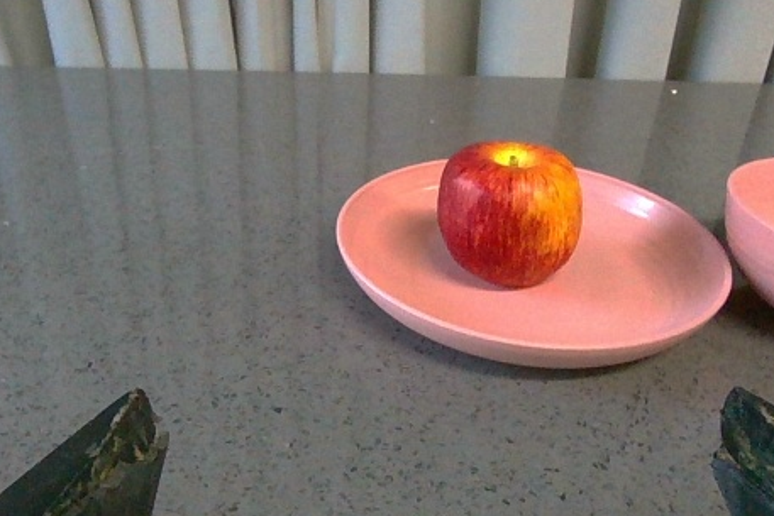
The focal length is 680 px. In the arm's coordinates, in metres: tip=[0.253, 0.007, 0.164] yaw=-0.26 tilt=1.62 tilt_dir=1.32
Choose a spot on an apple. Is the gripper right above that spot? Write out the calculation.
Apple: pixel (510, 215)
Where the gripper would land: below the picture
Offset right in the picture ≈ 0.060 m
Offset up in the picture ≈ 0.203 m
Picture right, in the arm's axes = (cos(yaw), sin(yaw)) = (cos(-0.26), sin(-0.26)) = (0.966, -0.257)
Picture up, in the arm's axes = (-sin(yaw), cos(yaw)) = (0.257, 0.966)
Move = offset right × picture right + offset up × picture up = 0.060 × (0.966, -0.257) + 0.203 × (0.257, 0.966) = (0.110, 0.181) m
Target = tip + move = (0.253, 0.007) + (0.110, 0.181) = (0.363, 0.188) m
Length of the move = √(0.110² + 0.181²) = 0.212 m
Lined up (within 0.02 m)? 0.212 ≥ 0.02, so no
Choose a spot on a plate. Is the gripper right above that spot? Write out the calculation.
Plate: pixel (620, 300)
Where the gripper would land: below the picture
Offset right in the picture ≈ 0.120 m
Offset up in the picture ≈ 0.205 m
Picture right, in the arm's axes = (cos(yaw), sin(yaw)) = (cos(-0.26), sin(-0.26)) = (0.966, -0.257)
Picture up, in the arm's axes = (-sin(yaw), cos(yaw)) = (0.257, 0.966)
Move = offset right × picture right + offset up × picture up = 0.120 × (0.966, -0.257) + 0.205 × (0.257, 0.966) = (0.169, 0.167) m
Target = tip + move = (0.253, 0.007) + (0.169, 0.167) = (0.422, 0.174) m
Length of the move = √(0.169² + 0.167²) = 0.238 m
Lined up (within 0.02 m)? 0.238 ≥ 0.02, so no
